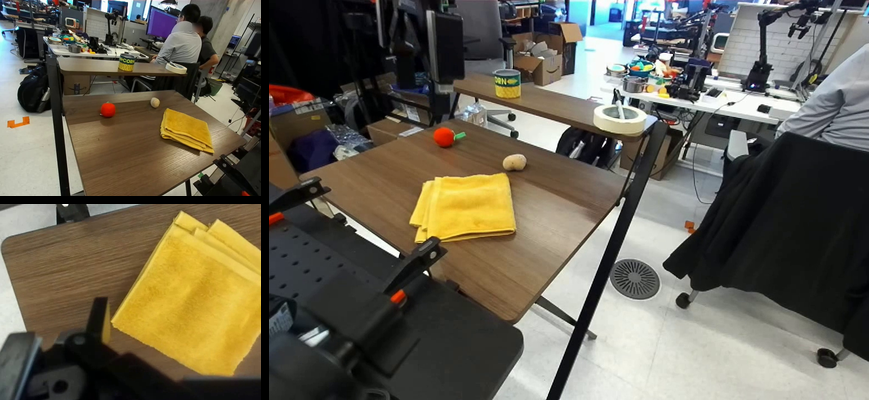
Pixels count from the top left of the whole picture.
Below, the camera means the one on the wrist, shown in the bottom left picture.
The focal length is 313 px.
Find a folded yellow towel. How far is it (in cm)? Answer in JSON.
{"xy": [197, 290], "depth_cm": 42.1}
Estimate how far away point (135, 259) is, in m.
0.42
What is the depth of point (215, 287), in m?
0.42
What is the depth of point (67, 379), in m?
0.10
